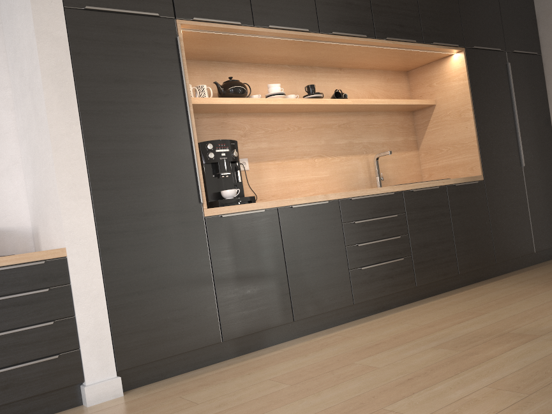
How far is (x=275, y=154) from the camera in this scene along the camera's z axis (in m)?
4.16

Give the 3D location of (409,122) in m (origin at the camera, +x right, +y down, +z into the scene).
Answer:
(1.19, -0.75, 5.08)

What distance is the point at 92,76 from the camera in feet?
9.16

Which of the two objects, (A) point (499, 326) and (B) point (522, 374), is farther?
(A) point (499, 326)

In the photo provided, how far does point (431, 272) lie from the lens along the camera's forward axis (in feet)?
13.6

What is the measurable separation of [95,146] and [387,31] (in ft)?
7.76

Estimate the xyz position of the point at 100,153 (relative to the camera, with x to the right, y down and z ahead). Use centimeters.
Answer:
(-86, -26, 278)

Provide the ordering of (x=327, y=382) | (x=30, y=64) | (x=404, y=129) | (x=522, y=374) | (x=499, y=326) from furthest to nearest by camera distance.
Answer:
(x=404, y=129), (x=499, y=326), (x=30, y=64), (x=327, y=382), (x=522, y=374)

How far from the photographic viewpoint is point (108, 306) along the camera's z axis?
2.72m

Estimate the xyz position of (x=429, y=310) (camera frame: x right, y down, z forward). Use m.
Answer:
(1.01, 0.68, 3.71)

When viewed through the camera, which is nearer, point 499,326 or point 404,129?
point 499,326

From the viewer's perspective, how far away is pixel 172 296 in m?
2.92

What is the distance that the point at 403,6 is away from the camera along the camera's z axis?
425 cm

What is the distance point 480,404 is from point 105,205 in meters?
1.88

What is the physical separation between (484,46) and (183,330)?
11.6 feet

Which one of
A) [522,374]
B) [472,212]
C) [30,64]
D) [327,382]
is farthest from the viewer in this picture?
[472,212]

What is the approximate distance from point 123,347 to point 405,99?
343 cm

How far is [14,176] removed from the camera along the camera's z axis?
3.09m

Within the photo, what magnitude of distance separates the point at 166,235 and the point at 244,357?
0.82m

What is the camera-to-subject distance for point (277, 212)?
337 centimetres

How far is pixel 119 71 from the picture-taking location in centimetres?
288

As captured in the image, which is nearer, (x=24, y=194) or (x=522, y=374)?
(x=522, y=374)

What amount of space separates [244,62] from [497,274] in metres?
2.69
